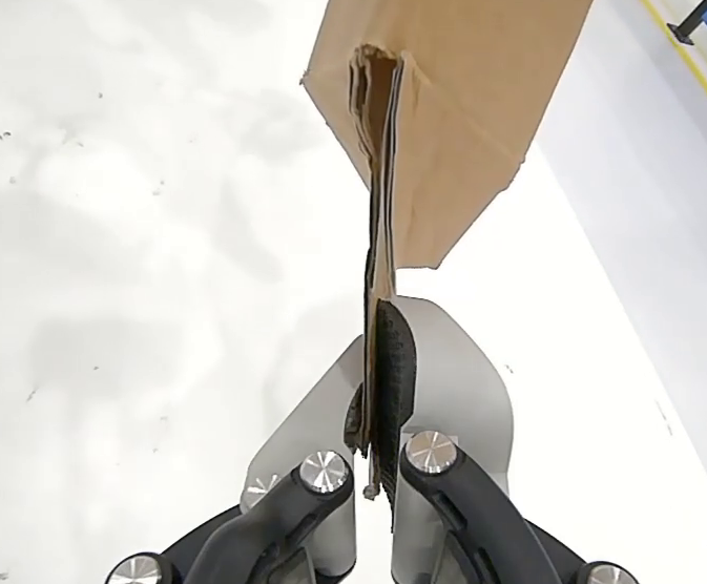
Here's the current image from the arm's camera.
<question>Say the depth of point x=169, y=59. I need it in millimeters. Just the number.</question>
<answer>385</answer>
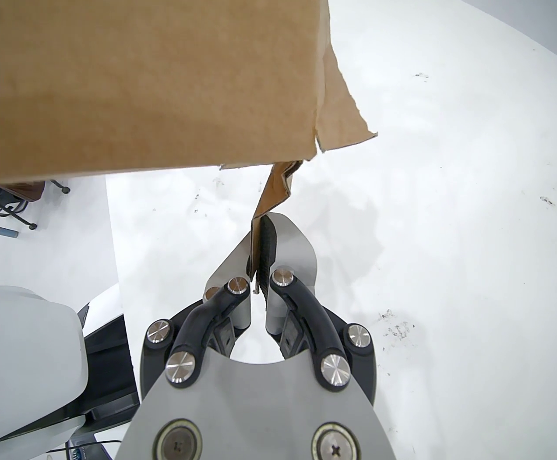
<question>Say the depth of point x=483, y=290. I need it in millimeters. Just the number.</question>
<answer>169</answer>
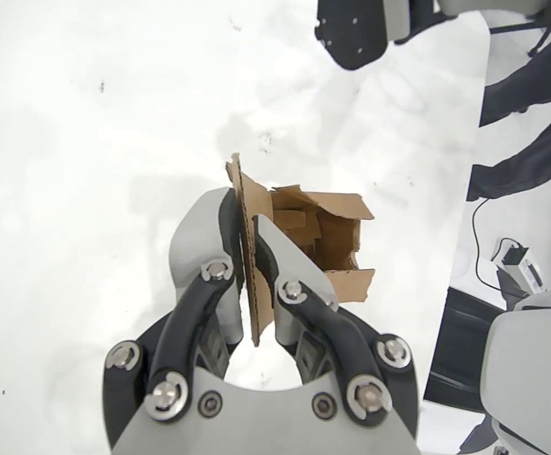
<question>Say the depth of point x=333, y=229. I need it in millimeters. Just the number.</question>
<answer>203</answer>
